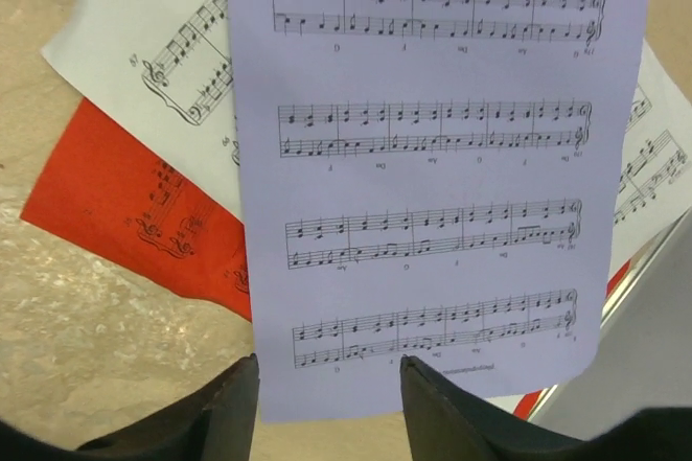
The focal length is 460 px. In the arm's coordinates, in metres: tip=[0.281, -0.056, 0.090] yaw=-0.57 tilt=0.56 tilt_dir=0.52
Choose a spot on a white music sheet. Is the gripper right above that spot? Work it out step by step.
White music sheet: at (434, 112)
Going straight down, the gripper lands at: (283, 292)
Gap right in the image ≈ 0.076 m
Gap up in the image ≈ 0.085 m
Image right, in the arm's axes = (cos(yaw), sin(yaw)) = (cos(-0.57), sin(-0.57)) = (0.842, -0.540)
Image up, in the arm's axes = (-sin(yaw), cos(yaw)) = (0.540, 0.842)
Move = gap right × image right + gap up × image up = 0.076 × (0.842, -0.540) + 0.085 × (0.540, 0.842) = (0.110, 0.031) m
Goal = tip + move = (0.281, -0.056) + (0.110, 0.031) = (0.391, -0.025) m
Distance to move = √(0.110² + 0.031²) = 0.114 m
Lined up (within 0.02 m)? 0.114 ≥ 0.02, so no
